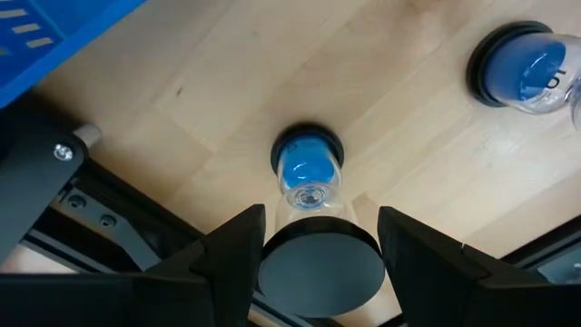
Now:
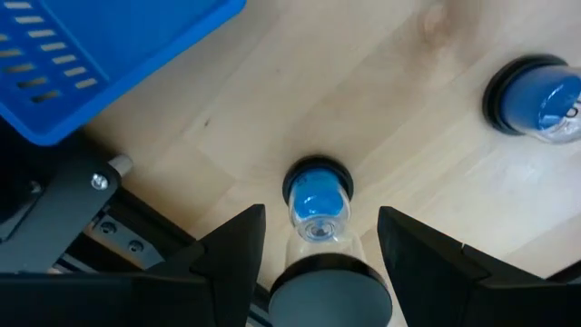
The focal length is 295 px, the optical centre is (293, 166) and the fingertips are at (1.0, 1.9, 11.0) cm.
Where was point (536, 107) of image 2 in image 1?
[519, 76]
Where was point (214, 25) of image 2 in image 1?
out of view
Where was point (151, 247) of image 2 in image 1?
[124, 221]
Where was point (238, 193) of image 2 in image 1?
[216, 167]
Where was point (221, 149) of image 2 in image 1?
[196, 119]
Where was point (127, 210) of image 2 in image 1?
[96, 182]
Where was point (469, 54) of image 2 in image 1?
[455, 19]
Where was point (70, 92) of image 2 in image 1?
[19, 50]
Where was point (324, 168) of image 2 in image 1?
[314, 135]
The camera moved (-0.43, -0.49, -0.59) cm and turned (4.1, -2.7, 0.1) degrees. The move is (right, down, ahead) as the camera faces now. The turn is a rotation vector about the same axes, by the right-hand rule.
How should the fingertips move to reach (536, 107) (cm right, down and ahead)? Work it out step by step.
Match in image 1: (519, 76)
Lens distortion: small
Without the rotation = (519, 76) rotated by (-4.1, 2.7, -0.1) degrees = (537, 95)
Shift in y = 95 - 107 = -12 px
Pixels from centre = 95 - 166 = -71 px
Depth = (focal length * move down - pixels from centre * move ahead) / shift = (295 * (-0.49) - (-71) * (-0.59)) / (-12) = (-144.55 - 41.89) / (-12) = -186.44 / (-12) = 15.5 cm
Right of the camera: about 13.0 cm
Down from the camera: about -3.2 cm
Offset = (right, down, depth) - fingertips = (13.0, -3.2, 15.5) - (1.0, 1.9, 11.0) = (12.0, -5.1, 4.5) cm
Would closing now pinch that exact spot? no
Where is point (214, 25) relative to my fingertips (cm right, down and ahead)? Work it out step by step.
Match in image 1: out of view, so can't triangulate
Estimated depth: about 10.6 cm
Right of the camera = (x - centre x) * depth / focal length = (214 - 293) * 10.6 / 295 = -2.8 cm
Down from the camera = (y - centre y) * depth / focal length = (25 - 166) * 10.6 / 295 = -5.1 cm
Offset = (right, down, depth) - fingertips = (-2.8, -5.1, 10.6) - (1.0, 1.9, 11.0) = (-3.8, -7.0, -0.4) cm
Would closing now pinch that exact spot? no
